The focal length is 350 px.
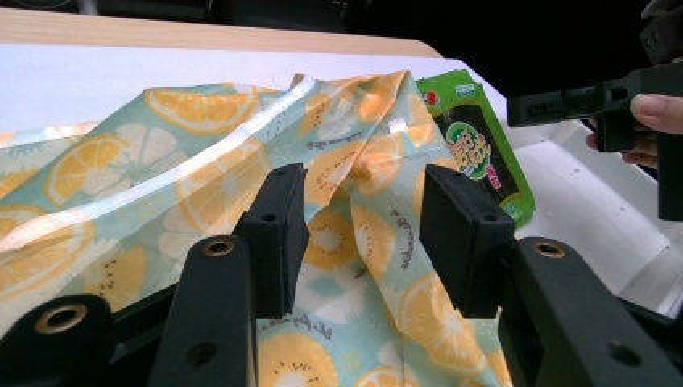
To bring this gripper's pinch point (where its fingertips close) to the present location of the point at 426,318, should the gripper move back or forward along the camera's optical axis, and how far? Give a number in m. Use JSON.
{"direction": "forward", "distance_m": 0.057}

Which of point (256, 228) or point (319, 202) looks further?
point (319, 202)

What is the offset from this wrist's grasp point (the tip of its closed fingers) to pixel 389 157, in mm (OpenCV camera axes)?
(15, -21, 72)

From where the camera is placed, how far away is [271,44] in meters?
0.43

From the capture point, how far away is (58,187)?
14.1 centimetres

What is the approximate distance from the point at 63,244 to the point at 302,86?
0.434 ft

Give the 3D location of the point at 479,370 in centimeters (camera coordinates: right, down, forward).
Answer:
(6.5, 8.4, 16.5)

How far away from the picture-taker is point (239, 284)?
62mm

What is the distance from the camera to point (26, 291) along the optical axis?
0.376ft

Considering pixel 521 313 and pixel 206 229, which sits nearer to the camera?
pixel 521 313

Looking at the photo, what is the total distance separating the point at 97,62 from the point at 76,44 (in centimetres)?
3.9

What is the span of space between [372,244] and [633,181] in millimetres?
400

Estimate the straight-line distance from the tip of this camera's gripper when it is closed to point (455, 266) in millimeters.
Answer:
35

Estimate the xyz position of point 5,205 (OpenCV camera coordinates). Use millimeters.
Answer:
(-133, 5, 137)

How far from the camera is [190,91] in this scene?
0.547 feet

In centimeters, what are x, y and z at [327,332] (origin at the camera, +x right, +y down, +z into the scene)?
(-0.8, 7.6, 19.0)

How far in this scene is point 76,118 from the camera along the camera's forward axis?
22.9 cm

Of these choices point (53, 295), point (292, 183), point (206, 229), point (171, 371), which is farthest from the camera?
point (206, 229)

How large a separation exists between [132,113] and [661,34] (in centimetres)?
34.2

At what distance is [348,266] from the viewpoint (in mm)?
225

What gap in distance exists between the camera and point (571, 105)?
0.888 feet

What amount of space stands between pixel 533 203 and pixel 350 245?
6.85 inches

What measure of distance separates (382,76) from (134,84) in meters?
0.19

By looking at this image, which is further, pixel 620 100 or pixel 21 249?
pixel 620 100

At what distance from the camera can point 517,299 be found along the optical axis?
73 mm

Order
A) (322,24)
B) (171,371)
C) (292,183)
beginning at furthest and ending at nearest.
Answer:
(322,24)
(292,183)
(171,371)

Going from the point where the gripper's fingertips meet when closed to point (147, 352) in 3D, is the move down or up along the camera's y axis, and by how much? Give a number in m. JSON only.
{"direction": "down", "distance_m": 0.026}
